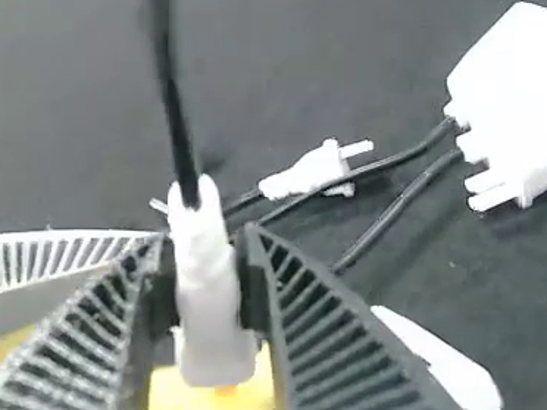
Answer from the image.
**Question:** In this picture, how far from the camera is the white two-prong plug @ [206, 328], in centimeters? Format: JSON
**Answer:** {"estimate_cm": 12}

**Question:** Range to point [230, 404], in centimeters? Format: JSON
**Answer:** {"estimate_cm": 14}

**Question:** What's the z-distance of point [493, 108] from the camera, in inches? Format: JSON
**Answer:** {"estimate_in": 10}

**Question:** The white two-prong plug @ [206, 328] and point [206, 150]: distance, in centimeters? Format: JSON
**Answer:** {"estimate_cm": 24}

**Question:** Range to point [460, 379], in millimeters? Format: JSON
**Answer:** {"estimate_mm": 212}

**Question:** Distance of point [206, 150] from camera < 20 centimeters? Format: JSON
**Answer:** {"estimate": false}

